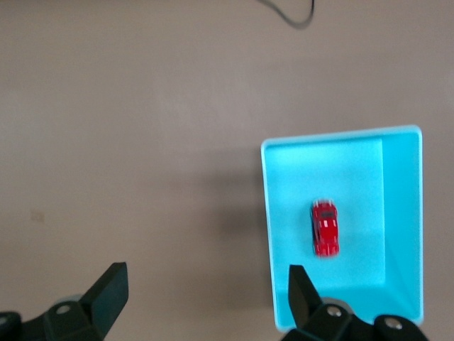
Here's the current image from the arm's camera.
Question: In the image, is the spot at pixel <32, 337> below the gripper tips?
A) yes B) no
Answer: A) yes

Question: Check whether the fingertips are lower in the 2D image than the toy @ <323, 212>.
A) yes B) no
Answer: A) yes

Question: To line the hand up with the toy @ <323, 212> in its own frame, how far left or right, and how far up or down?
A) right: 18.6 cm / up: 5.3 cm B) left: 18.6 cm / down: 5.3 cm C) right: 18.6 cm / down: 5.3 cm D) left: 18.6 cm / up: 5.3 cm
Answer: C) right: 18.6 cm / down: 5.3 cm

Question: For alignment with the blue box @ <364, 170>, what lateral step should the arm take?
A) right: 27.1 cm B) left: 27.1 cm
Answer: A) right: 27.1 cm

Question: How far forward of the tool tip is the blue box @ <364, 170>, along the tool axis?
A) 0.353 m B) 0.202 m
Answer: A) 0.353 m

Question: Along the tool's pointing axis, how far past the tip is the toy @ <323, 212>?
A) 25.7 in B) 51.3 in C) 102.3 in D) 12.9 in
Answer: D) 12.9 in

